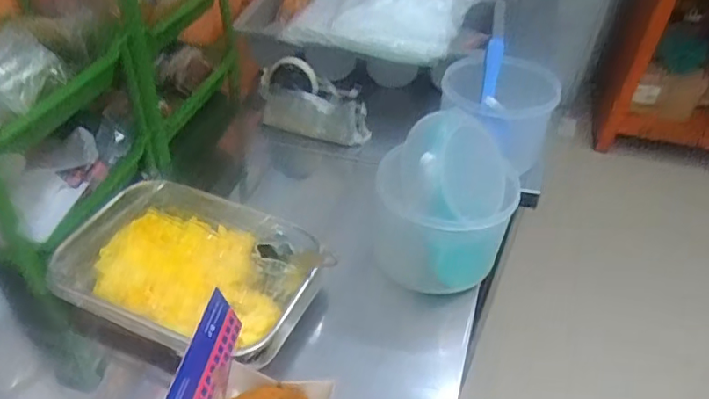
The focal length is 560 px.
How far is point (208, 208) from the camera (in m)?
0.642
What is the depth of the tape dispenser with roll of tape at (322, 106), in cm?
93.1
